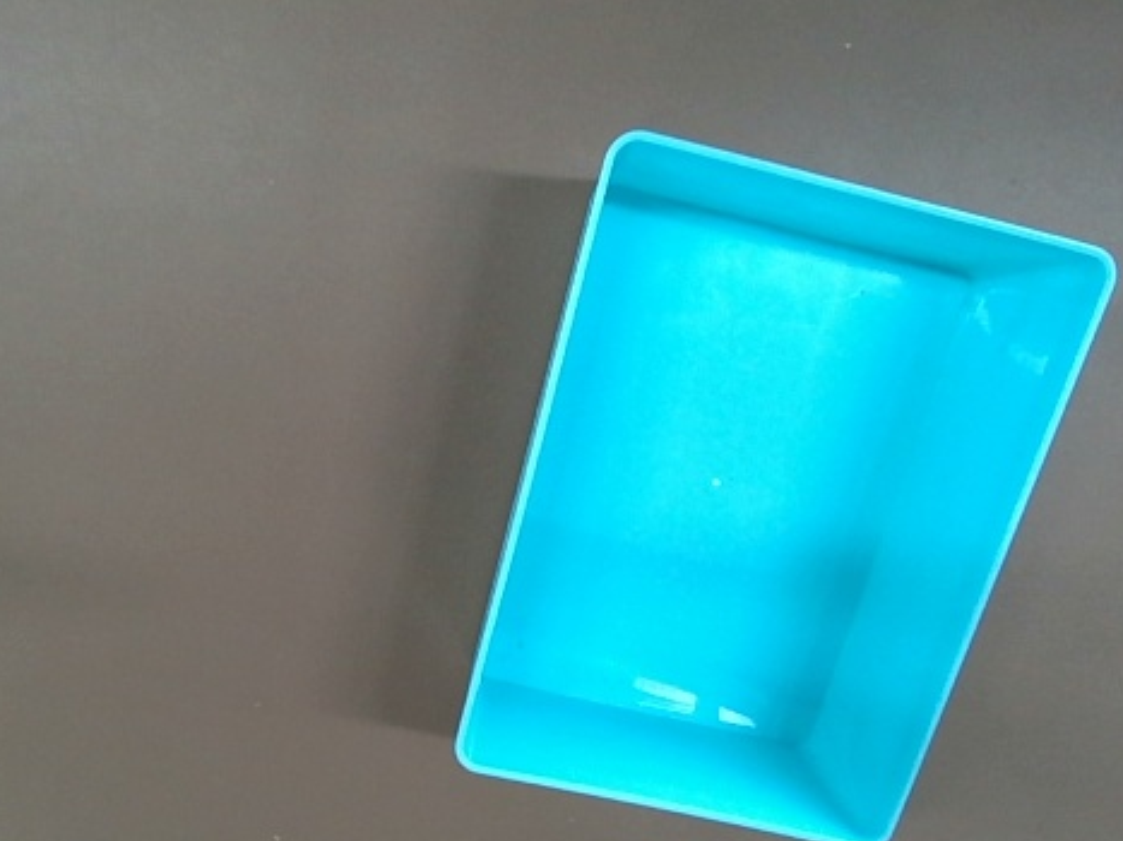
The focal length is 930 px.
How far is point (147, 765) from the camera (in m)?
0.60
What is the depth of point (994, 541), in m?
0.45
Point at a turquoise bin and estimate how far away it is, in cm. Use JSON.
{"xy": [811, 383], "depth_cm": 53.5}
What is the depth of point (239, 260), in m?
0.52
